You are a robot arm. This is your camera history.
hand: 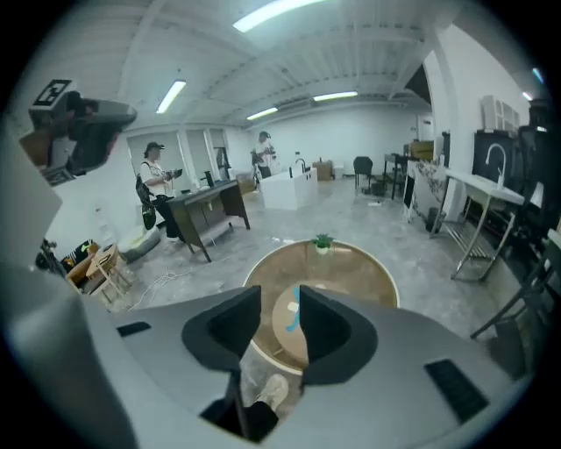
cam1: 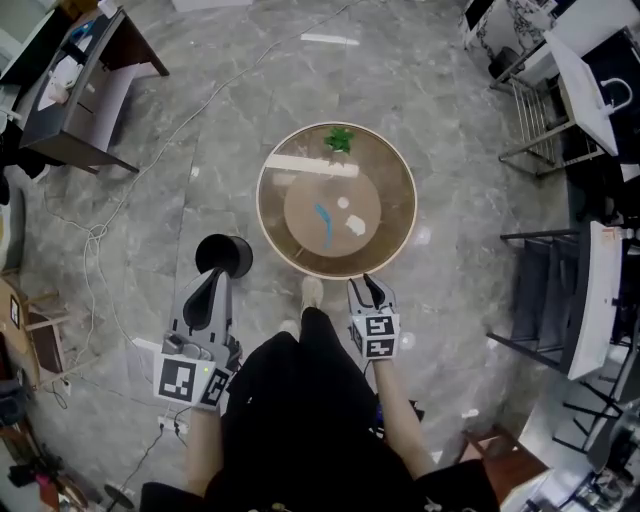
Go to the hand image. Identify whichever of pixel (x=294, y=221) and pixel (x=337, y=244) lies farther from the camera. pixel (x=294, y=221)
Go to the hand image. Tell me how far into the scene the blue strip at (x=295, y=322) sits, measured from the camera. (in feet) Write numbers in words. two feet
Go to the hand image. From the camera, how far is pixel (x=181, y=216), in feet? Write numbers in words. four feet
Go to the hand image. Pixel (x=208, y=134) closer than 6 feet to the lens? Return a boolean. false
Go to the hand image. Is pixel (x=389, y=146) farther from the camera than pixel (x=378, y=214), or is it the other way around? pixel (x=389, y=146)
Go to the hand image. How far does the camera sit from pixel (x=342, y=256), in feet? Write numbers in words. two feet
